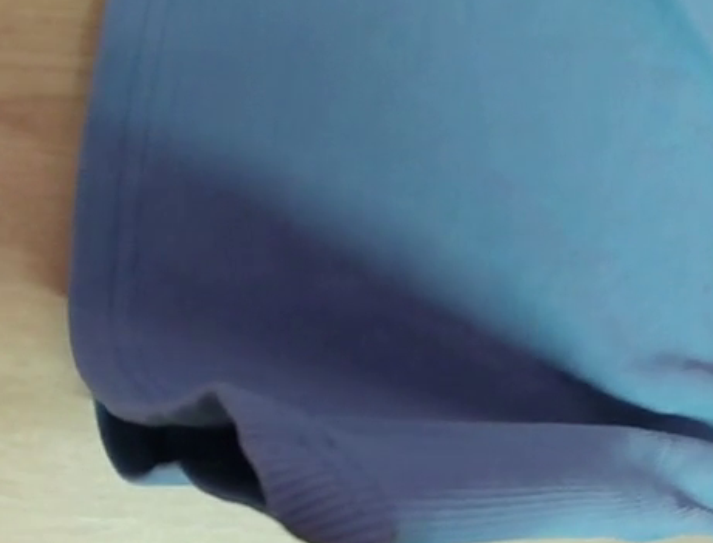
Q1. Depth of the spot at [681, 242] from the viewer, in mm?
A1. Approximately 231 mm.

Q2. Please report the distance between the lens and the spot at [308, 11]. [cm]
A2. 17.1 cm, roughly.

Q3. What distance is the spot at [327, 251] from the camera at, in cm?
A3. It's roughly 18.0 cm from the lens.

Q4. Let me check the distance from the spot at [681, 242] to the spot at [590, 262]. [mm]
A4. About 50 mm.

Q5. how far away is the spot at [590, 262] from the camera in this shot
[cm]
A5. That's 21.4 cm.

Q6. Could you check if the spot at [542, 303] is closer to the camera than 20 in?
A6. Yes.

